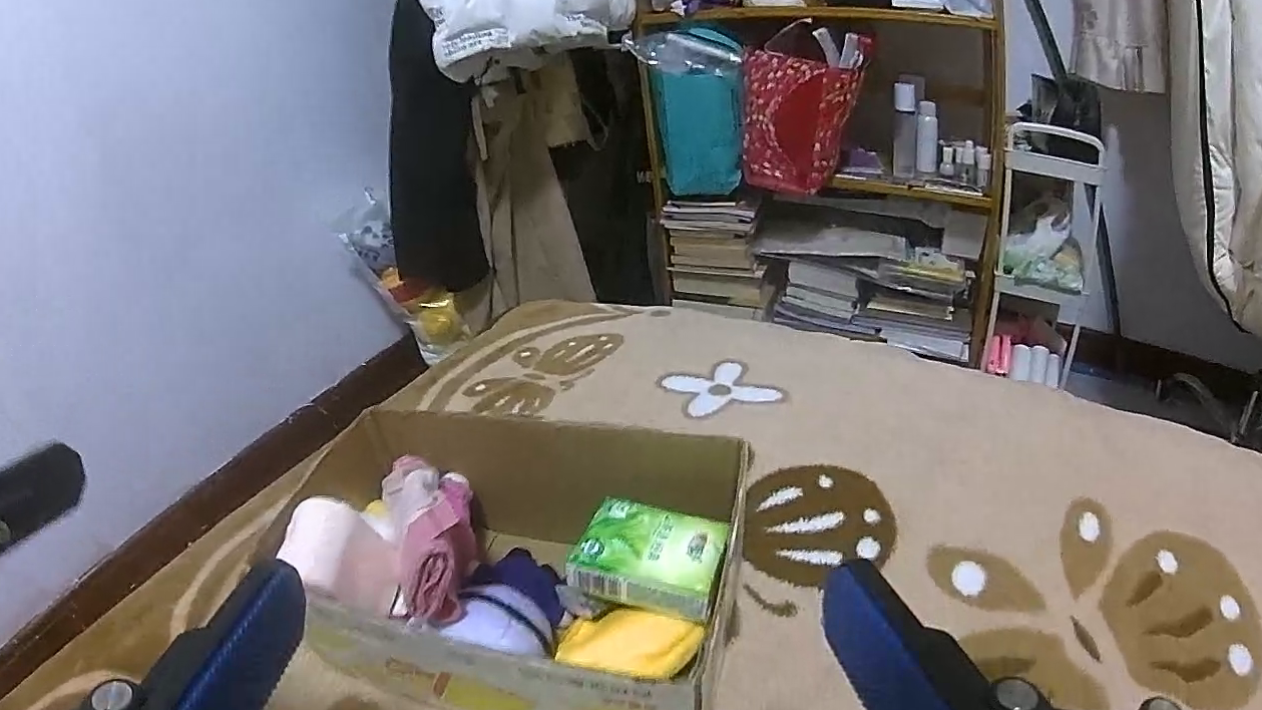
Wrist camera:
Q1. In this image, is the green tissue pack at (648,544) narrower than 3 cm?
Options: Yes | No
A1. No

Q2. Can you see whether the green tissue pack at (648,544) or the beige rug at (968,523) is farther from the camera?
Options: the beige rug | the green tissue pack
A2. the beige rug

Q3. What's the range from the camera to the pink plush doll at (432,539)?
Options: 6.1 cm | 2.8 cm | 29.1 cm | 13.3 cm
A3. 29.1 cm

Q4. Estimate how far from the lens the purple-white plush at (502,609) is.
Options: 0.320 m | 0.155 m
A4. 0.320 m

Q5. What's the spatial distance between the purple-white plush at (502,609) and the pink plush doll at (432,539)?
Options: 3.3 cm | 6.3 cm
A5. 6.3 cm

